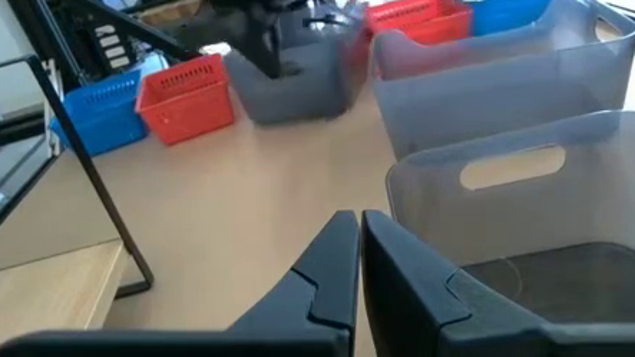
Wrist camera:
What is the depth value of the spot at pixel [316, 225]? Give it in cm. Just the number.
36.4
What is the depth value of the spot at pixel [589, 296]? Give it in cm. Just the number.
24.8
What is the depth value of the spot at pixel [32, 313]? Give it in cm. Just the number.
29.3
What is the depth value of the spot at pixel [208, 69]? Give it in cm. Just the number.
66.2
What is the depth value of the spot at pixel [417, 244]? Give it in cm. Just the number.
8.6
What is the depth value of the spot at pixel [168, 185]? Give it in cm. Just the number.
48.9
